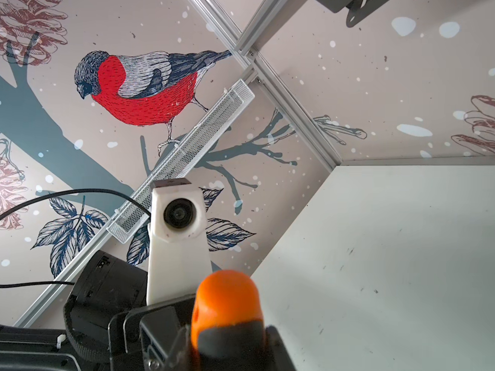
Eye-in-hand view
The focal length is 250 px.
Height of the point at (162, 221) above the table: 35 cm
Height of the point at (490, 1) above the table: 21 cm
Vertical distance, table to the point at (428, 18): 23 cm
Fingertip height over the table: 31 cm
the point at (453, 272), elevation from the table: 0 cm
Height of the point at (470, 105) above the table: 7 cm
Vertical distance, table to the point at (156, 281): 32 cm
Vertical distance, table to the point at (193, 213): 33 cm
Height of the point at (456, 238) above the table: 0 cm
